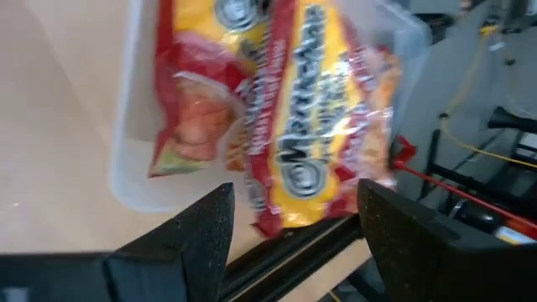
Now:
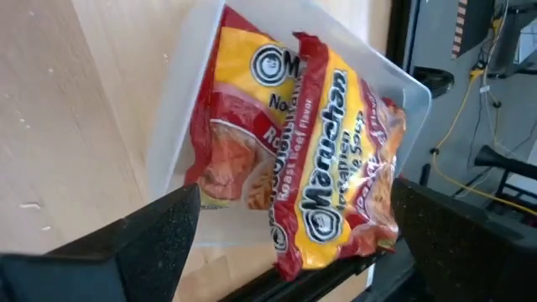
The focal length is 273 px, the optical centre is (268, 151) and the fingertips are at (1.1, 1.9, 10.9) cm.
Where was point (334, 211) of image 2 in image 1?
[316, 164]
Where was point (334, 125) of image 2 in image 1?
[308, 68]
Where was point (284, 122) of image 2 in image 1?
[255, 70]
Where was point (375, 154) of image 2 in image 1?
[363, 102]
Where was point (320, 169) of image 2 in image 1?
[298, 119]
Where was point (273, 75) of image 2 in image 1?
[240, 18]
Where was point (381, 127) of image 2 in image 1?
[368, 71]
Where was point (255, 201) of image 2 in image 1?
[234, 162]
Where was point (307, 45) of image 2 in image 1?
out of view
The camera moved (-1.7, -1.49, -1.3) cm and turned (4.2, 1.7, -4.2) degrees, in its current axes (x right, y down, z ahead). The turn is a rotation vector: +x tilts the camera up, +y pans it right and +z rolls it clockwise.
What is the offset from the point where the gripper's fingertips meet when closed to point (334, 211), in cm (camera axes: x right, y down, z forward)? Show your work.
Match in image 1: (316, 164)
Lens distortion: small
Without the rotation = (316, 164) rotated by (-4.2, -1.7, 4.2) degrees = (306, 187)
Disparity in x = 306 - 334 = -28 px
Pixels from centre = 306 - 268 = 38 px
Depth = (focal length · move right - pixels from centre · move ahead) / disparity = (273 · (-1.7) - 38 · (-1.3)) / (-28) = (-464.1 - (-49.4)) / (-28) = -414.7 / (-28) = 14.8 cm
Right of the camera = (x - centre x) · depth / focal length = (334 - 268) · 14.8 / 273 = 3.6 cm
Down from the camera = (y - centre y) · depth / focal length = (211 - 151) · 14.8 / 273 = 3.3 cm
Offset = (right, down, depth) - fingertips = (3.6, 3.3, 14.8) - (1.1, 1.9, 10.9) = (2.5, 1.4, 3.9) cm
Would closing now pinch that exact spot? no
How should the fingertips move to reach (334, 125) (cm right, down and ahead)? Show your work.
Match in image 1: (308, 68)
Lens distortion: small
Without the rotation = (308, 68) rotated by (-4.2, -1.7, 4.2) degrees = (304, 92)
Disparity in y = 92 - 125 = -33 px
Pixels from centre = 92 - 151 = -59 px
Depth = (focal length · move down - pixels from centre · move ahead) / disparity = (273 · (-1.49) - (-59) · (-1.3)) / (-33) = (-406.77 - 76.7) / (-33) = -483.47 / (-33) = 14.7 cm
Right of the camera = (x - centre x) · depth / focal length = (334 - 268) · 14.7 / 273 = 3.6 cm
Down from the camera = (y - centre y) · depth / focal length = (125 - 151) · 14.7 / 273 = -1.4 cm
Offset = (right, down, depth) - fingertips = (3.6, -1.4, 14.7) - (1.1, 1.9, 10.9) = (2.5, -3.3, 3.8) cm
Would closing now pinch that exact spot? no
